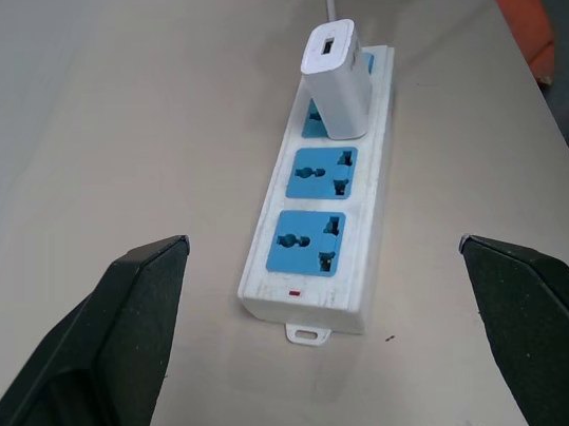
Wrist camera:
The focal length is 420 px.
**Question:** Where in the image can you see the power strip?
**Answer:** (x=325, y=228)

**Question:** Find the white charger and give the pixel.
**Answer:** (x=335, y=79)

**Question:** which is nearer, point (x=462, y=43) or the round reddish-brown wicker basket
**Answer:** not in view

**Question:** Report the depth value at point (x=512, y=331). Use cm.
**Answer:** 8.2 centimetres

